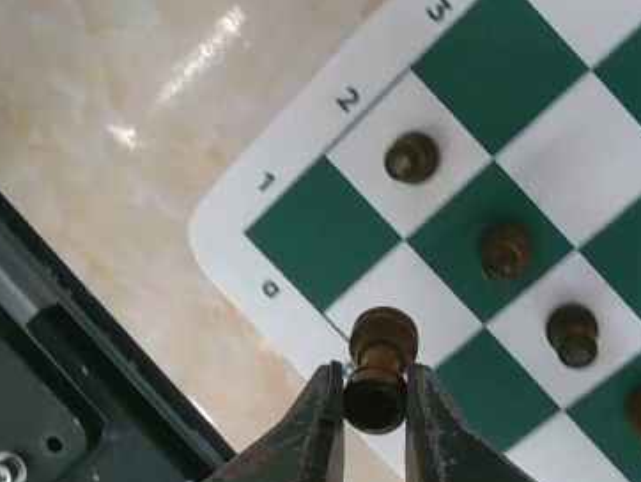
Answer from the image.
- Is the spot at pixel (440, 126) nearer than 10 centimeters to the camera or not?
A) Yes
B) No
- B) No
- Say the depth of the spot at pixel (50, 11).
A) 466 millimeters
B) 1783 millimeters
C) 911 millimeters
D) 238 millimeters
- D) 238 millimeters
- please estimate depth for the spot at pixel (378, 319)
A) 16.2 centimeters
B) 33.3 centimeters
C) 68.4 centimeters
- A) 16.2 centimeters
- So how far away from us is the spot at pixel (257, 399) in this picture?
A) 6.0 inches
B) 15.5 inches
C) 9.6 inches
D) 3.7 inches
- C) 9.6 inches
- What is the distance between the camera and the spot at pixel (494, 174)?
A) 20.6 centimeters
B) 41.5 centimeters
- A) 20.6 centimeters
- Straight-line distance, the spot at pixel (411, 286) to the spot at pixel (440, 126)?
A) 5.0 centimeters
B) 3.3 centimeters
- A) 5.0 centimeters
